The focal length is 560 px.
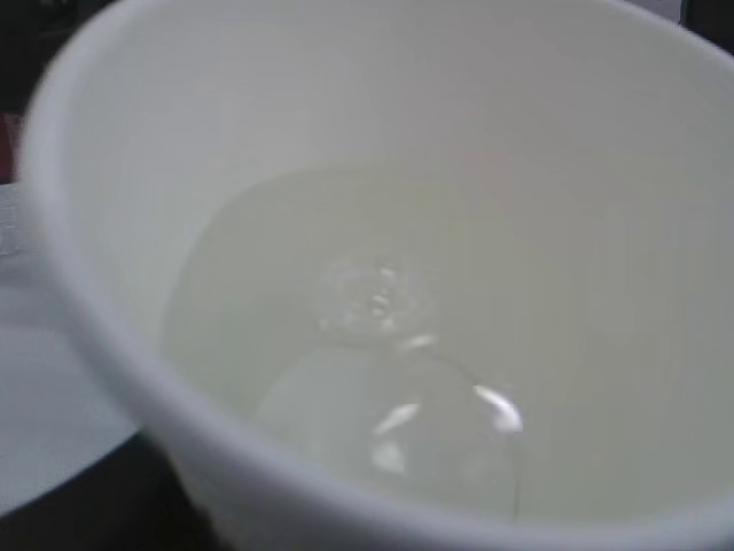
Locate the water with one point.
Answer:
(380,344)

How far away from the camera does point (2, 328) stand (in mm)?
206

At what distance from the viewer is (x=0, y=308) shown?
21.2cm
